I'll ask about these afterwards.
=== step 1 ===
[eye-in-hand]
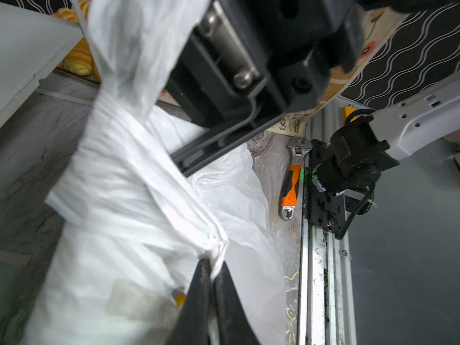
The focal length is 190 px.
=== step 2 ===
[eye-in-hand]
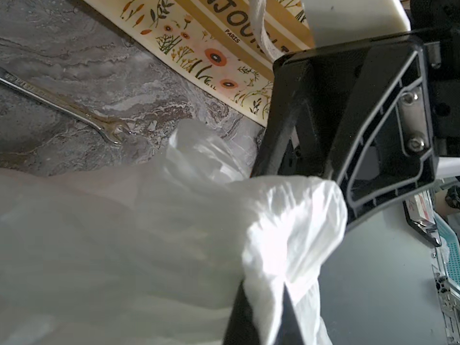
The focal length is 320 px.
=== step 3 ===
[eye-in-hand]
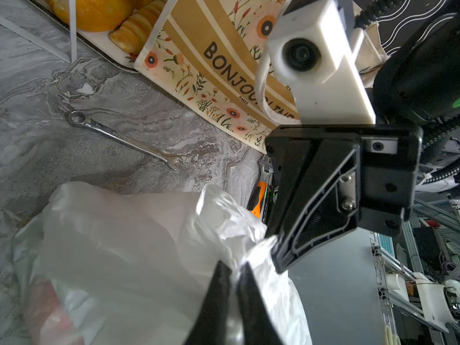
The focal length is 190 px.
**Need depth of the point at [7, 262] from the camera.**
Its depth is about 21.5 centimetres.

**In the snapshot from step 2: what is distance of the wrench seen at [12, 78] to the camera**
It's roughly 31.7 centimetres from the lens.

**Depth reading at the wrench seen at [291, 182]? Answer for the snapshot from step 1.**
Roughly 40.9 centimetres from the viewpoint.

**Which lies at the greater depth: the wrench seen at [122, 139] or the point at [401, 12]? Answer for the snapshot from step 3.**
It's the point at [401, 12].

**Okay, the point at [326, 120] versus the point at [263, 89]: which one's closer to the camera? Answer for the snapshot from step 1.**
The point at [263, 89] is closer.

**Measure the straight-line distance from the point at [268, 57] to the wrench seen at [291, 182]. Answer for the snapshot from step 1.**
35.7 centimetres

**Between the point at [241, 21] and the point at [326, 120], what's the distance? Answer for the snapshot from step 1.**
Around 54.2 centimetres, point to point.

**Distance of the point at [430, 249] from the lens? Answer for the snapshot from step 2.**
About 78.2 centimetres from the camera.

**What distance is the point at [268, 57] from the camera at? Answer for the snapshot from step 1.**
Maybe 7.4 centimetres.

